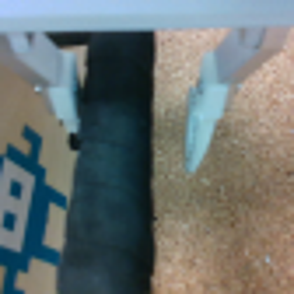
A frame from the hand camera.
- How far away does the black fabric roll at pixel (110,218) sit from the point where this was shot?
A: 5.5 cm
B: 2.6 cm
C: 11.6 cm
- C
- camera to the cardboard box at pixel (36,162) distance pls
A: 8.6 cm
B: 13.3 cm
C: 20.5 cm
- C
